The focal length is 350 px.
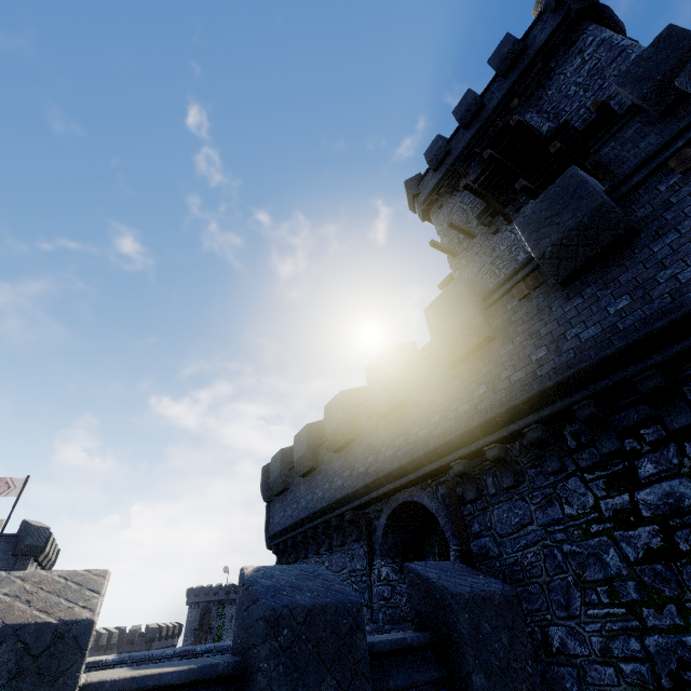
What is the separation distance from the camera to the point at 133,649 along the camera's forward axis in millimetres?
53000

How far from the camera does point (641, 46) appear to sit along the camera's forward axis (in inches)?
465

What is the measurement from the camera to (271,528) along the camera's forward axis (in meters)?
16.4

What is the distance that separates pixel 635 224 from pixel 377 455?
804cm

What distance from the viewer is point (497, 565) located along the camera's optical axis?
22.3 ft

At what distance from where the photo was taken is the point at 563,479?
6.12 m

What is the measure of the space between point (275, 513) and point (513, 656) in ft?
43.0

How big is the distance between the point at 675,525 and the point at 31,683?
24.2ft

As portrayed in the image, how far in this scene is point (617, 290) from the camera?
18.6 feet

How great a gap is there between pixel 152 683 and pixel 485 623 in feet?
14.6

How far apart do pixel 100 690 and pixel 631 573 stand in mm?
6738

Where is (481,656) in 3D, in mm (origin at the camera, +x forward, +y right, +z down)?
(4875, 1912, 4395)

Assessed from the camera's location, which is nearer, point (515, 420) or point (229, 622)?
point (515, 420)

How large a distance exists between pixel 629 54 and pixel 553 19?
5048 millimetres

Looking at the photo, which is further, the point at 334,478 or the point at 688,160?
the point at 334,478

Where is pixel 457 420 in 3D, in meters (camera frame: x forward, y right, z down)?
(7.98, 2.58, 1.73)

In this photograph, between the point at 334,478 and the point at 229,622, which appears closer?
the point at 334,478

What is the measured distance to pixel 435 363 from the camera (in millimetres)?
9039

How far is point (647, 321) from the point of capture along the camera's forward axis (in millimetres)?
5199

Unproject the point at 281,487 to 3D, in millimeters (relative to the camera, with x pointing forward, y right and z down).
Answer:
(15766, -2931, 6479)

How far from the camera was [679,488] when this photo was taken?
4.79 m

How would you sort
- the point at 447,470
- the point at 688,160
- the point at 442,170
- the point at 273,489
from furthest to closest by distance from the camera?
the point at 442,170 > the point at 273,489 > the point at 447,470 > the point at 688,160

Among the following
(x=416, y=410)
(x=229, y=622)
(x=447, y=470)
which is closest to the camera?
(x=447, y=470)
